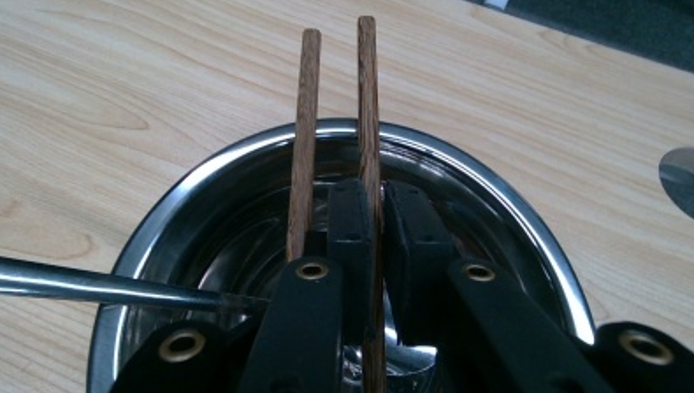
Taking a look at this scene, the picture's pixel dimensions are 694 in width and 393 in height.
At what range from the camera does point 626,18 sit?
1.293 meters

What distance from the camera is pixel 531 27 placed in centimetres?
24.8

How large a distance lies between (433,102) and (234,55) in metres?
0.116

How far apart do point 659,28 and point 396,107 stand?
5.135 feet

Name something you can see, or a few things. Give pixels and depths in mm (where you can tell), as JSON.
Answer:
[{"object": "brown wooden chopstick", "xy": [369, 104]}, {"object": "steel bowl", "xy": [499, 207], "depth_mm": 127}, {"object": "metal utensil handle", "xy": [83, 285], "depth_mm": 97}]

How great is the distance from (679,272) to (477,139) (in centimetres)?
10.9

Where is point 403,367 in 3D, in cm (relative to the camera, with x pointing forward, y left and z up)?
(12.8, -1.9, -5.8)

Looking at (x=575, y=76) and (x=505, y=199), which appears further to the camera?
(x=575, y=76)

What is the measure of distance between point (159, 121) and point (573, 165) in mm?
215

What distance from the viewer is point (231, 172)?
12.7 cm

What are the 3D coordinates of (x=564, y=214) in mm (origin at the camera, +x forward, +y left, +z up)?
(185, -105, -9)

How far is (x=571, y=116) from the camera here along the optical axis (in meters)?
0.214

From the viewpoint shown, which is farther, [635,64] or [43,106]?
[635,64]

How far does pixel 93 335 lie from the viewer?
98mm

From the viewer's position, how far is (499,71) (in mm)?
227

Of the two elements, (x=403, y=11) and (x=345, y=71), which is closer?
(x=345, y=71)

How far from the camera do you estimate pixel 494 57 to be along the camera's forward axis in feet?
0.763

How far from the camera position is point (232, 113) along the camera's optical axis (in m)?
0.199
